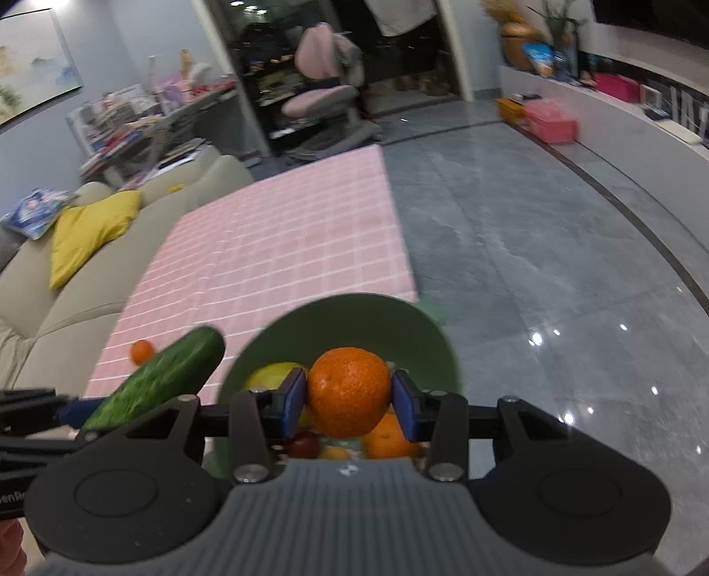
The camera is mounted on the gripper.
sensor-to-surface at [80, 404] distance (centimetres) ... 14
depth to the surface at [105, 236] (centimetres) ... 97
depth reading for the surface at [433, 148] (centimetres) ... 167
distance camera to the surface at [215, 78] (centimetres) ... 201
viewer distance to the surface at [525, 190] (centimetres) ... 114
